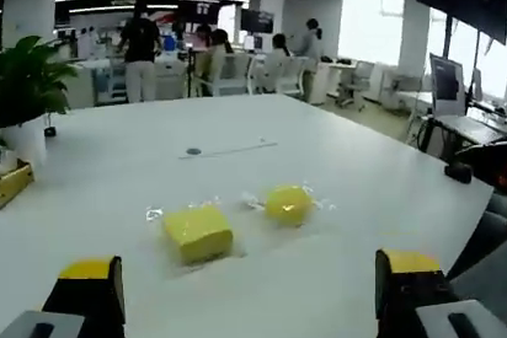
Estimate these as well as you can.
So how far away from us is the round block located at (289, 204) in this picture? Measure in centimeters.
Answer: 43 cm.
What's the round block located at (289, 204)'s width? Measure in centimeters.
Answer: 8 cm.
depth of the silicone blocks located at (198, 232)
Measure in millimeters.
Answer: 337 mm.
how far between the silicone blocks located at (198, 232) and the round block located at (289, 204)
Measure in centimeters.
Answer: 17 cm.
